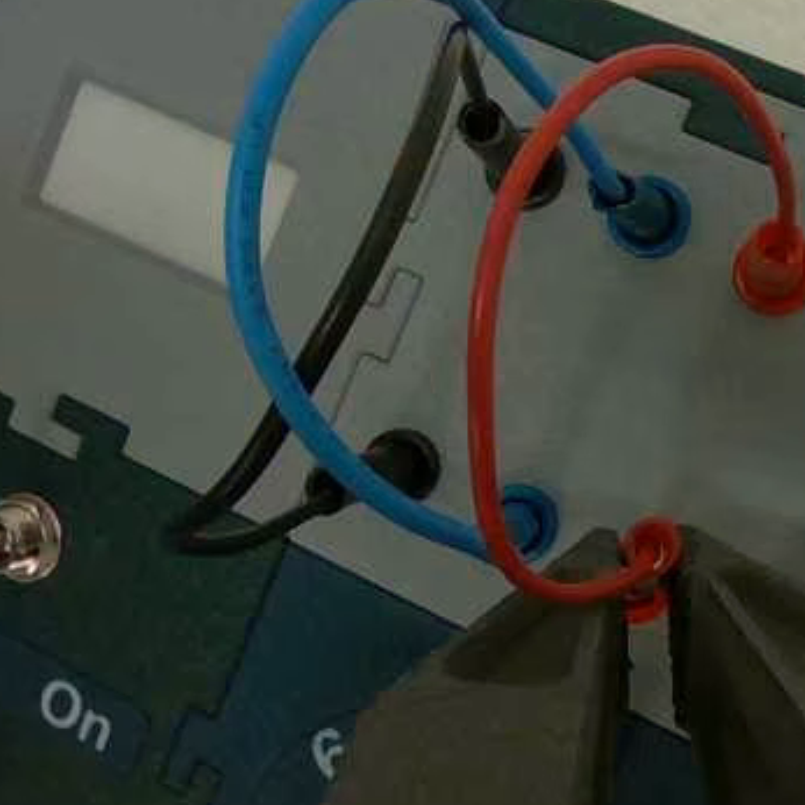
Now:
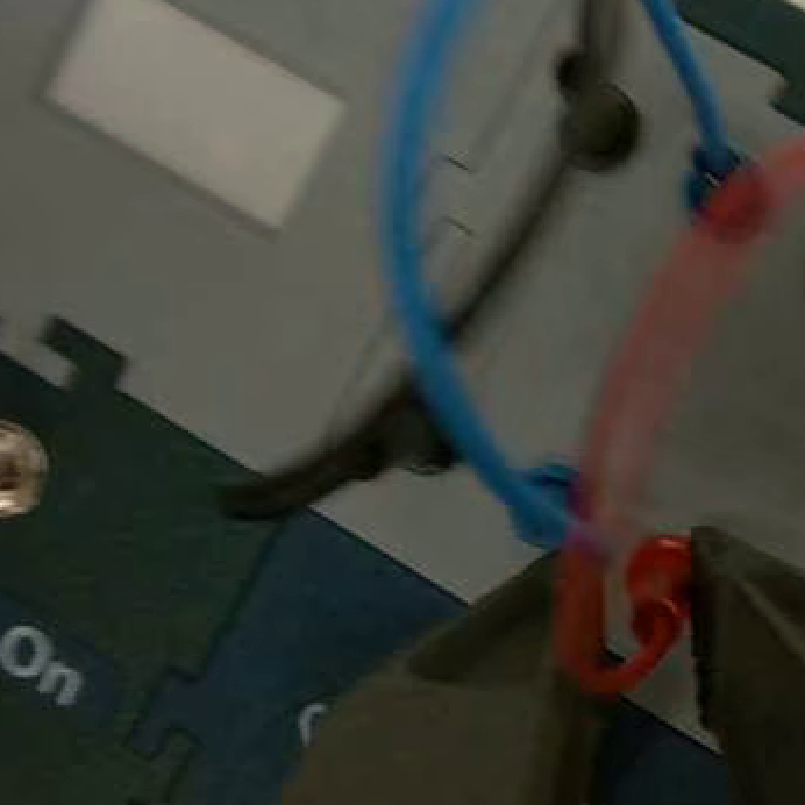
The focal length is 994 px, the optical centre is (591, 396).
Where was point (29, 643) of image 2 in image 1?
[65, 695]
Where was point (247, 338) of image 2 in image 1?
[231, 394]
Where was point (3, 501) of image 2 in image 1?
[31, 567]
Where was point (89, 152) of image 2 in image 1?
[79, 243]
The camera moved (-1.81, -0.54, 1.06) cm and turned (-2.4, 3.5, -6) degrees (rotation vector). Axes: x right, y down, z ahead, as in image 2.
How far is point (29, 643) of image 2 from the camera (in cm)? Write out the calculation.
In image 1: (65, 695)
Lens distortion: small
Corrected for the turn = (65, 695) rotated by (2.4, -3.5, 6) degrees = (-37, 599)
Shift in x = -37 − 29 = -66 px
Pixels from centre = -37 − 591 = -628 px
Depth = (focal length × move right − pixels from centre × move ahead) ÷ shift = (994 × (-1.81) − (-628) × 1.06) ÷ (-66) = (-1799.14 − (-665.68)) ÷ (-66) = -1133.46 ÷ (-66) = 17.2 cm
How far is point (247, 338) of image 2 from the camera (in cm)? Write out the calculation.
In image 1: (231, 394)
Lens distortion: small
Corrected for the turn = (231, 394) rotated by (2.4, -3.5, 6) degrees = (165, 310)
Shift in x = 165 − 247 = -82 px
Pixels from centre = 165 − 591 = -426 px
Depth = (focal length × move right − pixels from centre × move ahead) ÷ shift = (994 × (-1.81) − (-426) × 1.06) ÷ (-82) = (-1799.14 − (-451.56)) ÷ (-82) = -1347.58 ÷ (-82) = 16.4 cm
